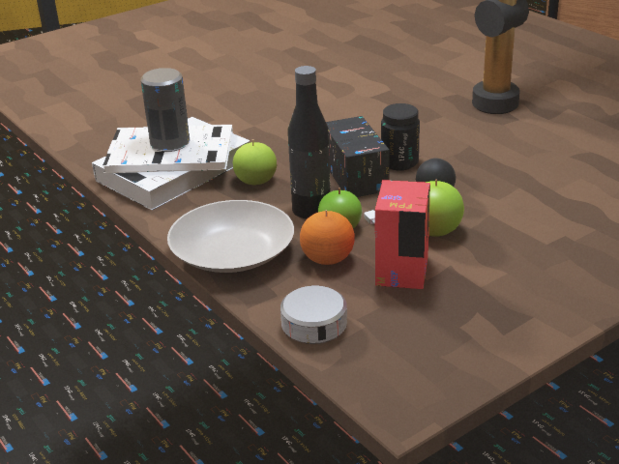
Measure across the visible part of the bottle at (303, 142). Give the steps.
Real span ≈ 5.8 cm
Endpoints: (288, 143), (327, 141)
Span in pixels = √((327 − 288)² + (143 − 141)²) = 39 px
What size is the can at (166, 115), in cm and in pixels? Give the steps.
Real span ≈ 13.2 cm
Endpoints: (160, 69), (171, 151)
Span in pixels = √((171 − 160)² + (151 − 69)²) = 83 px
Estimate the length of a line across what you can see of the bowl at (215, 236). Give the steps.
Real span ≈ 17.9 cm
Endpoints: (167, 236), (292, 236)
Span in pixels = 292 − 167 = 125 px
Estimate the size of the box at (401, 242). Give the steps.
Real span ≈ 14.3 cm
Endpoints: (400, 286), (403, 180)
Span in pixels = √((403 − 400)² + (286 − 180)²) = 106 px
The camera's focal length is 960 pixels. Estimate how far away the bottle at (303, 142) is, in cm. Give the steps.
Distance from the camera = focal length × real span / span in pixels = 960 × 5.8 / 39 = 142.8 cm
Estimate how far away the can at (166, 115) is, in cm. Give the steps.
Distance from the camera = focal length × real span / span in pixels = 960 × 13.2 / 83 = 152.7 cm
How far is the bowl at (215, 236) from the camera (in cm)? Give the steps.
Distance from the camera = focal length × real span / span in pixels = 960 × 17.9 / 125 = 137.5 cm
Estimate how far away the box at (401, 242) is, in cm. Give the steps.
Distance from the camera = focal length × real span / span in pixels = 960 × 14.3 / 106 = 129.5 cm
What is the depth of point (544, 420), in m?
2.311
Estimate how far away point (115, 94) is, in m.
1.877
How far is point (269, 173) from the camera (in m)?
1.524
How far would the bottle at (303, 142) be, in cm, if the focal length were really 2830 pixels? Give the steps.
Distance from the camera = focal length × real span / span in pixels = 2830 × 5.8 / 39 = 420.9 cm
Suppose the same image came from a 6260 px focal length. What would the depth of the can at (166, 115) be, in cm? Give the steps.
Distance from the camera = focal length × real span / span in pixels = 6260 × 13.2 / 83 = 995.6 cm
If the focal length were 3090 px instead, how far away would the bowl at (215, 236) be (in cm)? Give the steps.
Distance from the camera = focal length × real span / span in pixels = 3090 × 17.9 / 125 = 442.5 cm
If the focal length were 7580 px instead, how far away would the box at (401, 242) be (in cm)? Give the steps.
Distance from the camera = focal length × real span / span in pixels = 7580 × 14.3 / 106 = 1022.6 cm
